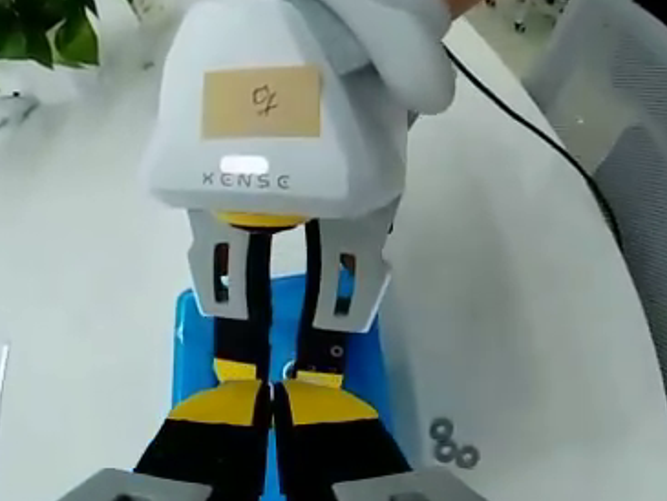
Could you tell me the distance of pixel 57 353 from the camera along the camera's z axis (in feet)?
0.867

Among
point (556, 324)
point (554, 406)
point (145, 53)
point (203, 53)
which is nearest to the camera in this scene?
point (203, 53)

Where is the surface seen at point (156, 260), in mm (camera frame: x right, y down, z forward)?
(-152, 11, 309)

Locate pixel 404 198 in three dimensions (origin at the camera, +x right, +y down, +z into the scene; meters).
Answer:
(0.062, -0.043, 0.325)

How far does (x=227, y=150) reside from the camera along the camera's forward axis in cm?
7.7

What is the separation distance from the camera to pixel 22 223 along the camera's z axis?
1.117ft

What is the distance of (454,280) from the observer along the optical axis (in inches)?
11.19

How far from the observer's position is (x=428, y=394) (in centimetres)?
24.5

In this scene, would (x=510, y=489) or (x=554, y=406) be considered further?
(x=554, y=406)

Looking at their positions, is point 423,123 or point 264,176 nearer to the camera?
point 264,176

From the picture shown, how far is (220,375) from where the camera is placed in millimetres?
171

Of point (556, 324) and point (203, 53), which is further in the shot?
point (556, 324)

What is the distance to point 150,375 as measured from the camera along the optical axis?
258mm

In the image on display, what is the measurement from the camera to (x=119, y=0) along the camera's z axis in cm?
67.6

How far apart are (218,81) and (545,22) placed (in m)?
2.441

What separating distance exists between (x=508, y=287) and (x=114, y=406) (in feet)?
1.027

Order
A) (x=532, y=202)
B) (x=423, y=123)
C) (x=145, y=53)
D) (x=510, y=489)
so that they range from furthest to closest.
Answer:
(x=145, y=53), (x=423, y=123), (x=532, y=202), (x=510, y=489)

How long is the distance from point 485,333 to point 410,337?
0.184 ft

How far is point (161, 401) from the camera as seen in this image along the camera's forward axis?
248 mm

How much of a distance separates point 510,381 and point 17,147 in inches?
26.18

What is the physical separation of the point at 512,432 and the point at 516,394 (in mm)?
27

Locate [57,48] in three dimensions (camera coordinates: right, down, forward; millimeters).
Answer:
(-338, -248, 341)

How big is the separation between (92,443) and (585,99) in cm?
58.1
